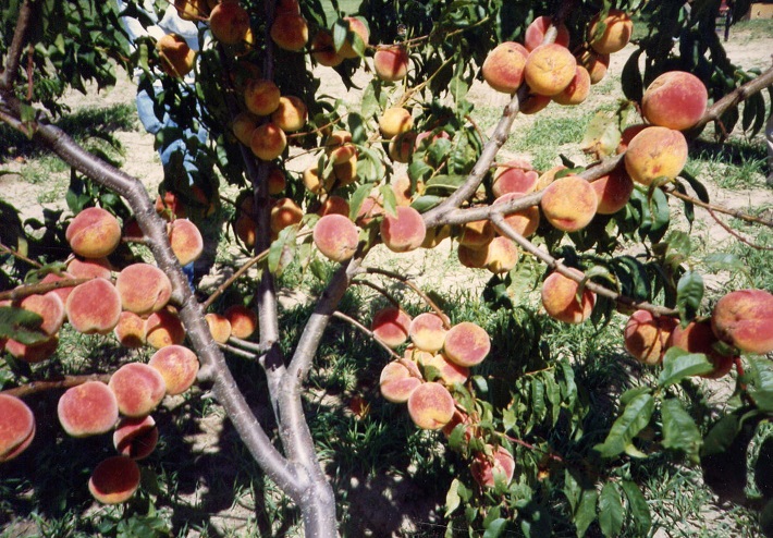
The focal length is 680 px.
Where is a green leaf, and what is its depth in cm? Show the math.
Position in the image: (627, 426)
Edge pixels: (602, 456), (651, 396)
Size in pixels = √((651 − 602)² + (456 − 396)²) = 77 px
Real size ≈ 7.4 cm
Distance from the camera = focal length × real size / size in pixels = 680 × 7.4 / 77 = 65.4 cm
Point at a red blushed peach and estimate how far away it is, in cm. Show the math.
Position in the image: (675, 100)
Edge pixels: (641, 109), (708, 92)
Size in pixels = √((708 − 641)² + (109 − 92)²) = 69 px
Real size ≈ 7.8 cm
Distance from the camera = focal length × real size / size in pixels = 680 × 7.8 / 69 = 76.9 cm
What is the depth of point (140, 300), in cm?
82.2
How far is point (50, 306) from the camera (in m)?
0.773
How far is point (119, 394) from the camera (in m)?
0.853
